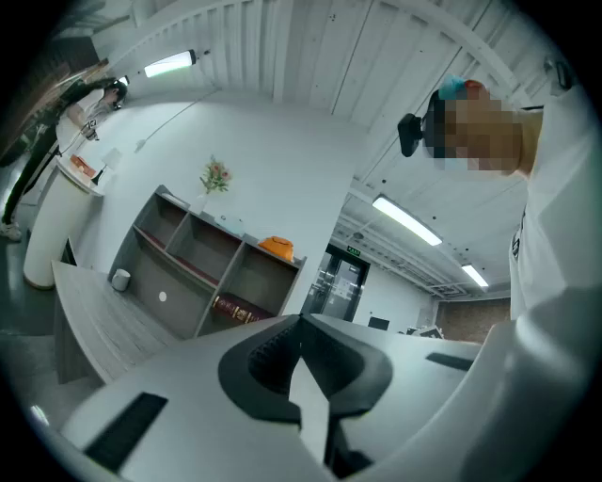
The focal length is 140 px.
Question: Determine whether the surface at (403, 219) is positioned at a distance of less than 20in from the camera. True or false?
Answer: false

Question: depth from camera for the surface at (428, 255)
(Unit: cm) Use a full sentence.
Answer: The surface at (428, 255) is at a depth of 239.9cm.

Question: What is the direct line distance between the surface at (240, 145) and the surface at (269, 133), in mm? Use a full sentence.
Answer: Measured point to point, the surface at (240, 145) and the surface at (269, 133) are 272mm apart.

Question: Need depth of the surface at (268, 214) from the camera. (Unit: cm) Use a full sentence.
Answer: The distance between the lens and the surface at (268, 214) is 74.8cm.

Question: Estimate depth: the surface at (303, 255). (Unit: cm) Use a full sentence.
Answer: The range from the camera to the surface at (303, 255) is 71.4cm.

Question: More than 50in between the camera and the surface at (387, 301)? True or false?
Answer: true

